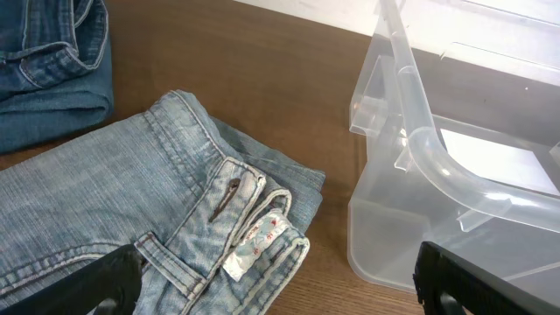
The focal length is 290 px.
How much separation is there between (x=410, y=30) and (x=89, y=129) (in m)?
0.343

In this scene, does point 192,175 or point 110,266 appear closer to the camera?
point 110,266

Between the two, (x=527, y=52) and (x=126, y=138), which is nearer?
(x=126, y=138)

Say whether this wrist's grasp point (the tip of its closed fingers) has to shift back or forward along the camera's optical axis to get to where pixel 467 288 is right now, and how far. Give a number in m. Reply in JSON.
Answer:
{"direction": "back", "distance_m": 0.025}

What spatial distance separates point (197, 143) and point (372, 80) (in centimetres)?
18.2

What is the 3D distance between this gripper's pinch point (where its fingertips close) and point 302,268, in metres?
0.130

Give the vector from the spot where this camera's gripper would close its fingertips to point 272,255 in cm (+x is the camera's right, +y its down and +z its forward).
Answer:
(-0.4, 2.1, 6.4)

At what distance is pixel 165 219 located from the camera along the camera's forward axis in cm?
18.3

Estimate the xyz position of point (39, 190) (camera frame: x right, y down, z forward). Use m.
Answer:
(-0.152, 0.020, 0.178)

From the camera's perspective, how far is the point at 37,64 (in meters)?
0.222

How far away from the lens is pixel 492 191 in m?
0.109

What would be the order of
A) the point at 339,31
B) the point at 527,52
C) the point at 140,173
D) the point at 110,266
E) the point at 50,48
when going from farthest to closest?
the point at 339,31, the point at 527,52, the point at 50,48, the point at 140,173, the point at 110,266

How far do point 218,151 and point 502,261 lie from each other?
0.629 feet

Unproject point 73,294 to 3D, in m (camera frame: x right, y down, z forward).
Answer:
(-0.048, 0.032, 0.065)

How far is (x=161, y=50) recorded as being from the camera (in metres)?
0.375

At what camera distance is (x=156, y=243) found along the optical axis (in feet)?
0.559

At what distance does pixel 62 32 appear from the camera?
271 millimetres

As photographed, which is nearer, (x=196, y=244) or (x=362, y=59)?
(x=196, y=244)

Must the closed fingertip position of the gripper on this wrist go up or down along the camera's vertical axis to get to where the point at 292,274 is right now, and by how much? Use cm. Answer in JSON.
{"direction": "down", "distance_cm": 3.3}

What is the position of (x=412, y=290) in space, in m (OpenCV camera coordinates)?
(0.100, 0.101, 0.215)

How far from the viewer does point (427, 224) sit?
156 millimetres

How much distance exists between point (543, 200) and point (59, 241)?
0.241 m

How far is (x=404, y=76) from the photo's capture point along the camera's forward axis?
0.534ft

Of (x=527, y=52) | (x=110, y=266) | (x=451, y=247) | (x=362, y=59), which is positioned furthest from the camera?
(x=362, y=59)

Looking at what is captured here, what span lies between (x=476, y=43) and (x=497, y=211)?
28.2 centimetres

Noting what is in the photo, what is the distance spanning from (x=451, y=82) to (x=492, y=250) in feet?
0.850

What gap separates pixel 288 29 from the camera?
49.1cm
